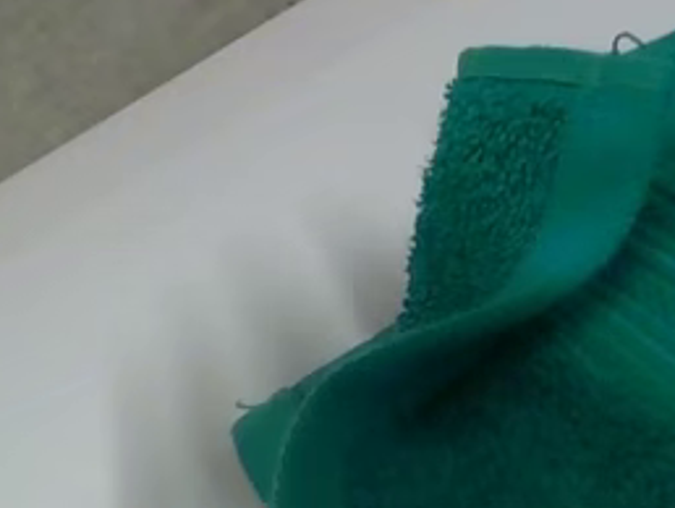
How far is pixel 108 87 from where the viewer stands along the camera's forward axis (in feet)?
1.96

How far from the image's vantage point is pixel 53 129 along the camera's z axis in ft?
1.96

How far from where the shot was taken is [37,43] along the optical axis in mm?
578

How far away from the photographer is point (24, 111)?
1.938 feet

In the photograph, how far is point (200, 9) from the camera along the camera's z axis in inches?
23.23

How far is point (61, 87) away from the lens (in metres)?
0.59
